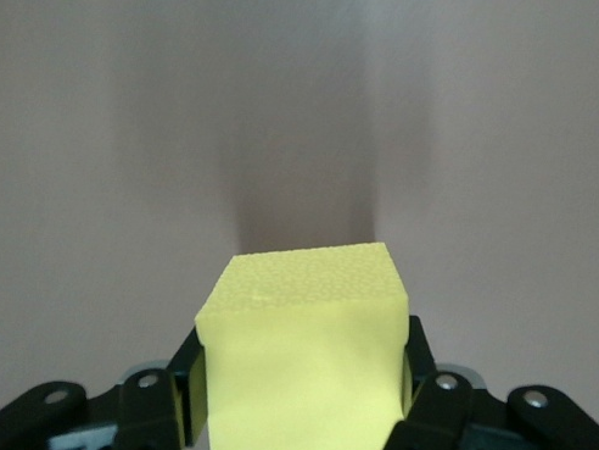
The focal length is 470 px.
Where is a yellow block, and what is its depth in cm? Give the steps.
Location: (303, 357)
Edge pixels: (205, 354), (404, 354)
Size in pixels = 404 − 205 = 199 px
True size ≈ 5.8 cm
Depth = focal length × true size / size in pixels = 470 × 5.8 / 199 = 13.7 cm
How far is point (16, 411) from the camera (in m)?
0.101
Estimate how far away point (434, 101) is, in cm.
21.9
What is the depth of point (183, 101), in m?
0.218
